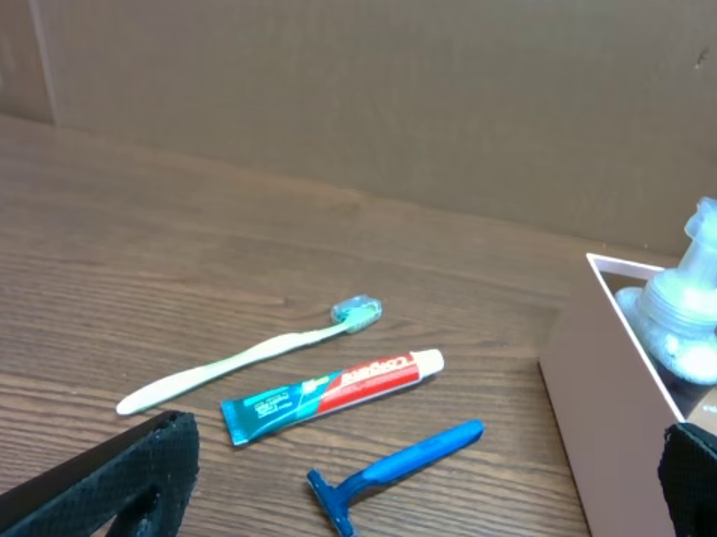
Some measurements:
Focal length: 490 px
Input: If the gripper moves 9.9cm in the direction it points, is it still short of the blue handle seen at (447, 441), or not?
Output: Yes.
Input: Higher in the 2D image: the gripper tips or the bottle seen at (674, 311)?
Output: The bottle seen at (674, 311).
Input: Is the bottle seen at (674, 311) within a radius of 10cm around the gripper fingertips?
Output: No.
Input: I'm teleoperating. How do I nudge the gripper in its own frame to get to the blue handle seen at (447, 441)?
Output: Right: 0.013m, down: 0.150m and forward: 0.146m.
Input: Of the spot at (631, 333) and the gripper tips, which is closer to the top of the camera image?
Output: The spot at (631, 333).
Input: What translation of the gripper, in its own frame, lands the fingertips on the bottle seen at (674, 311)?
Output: Right: 0.136m, down: 0.066m and forward: 0.159m.
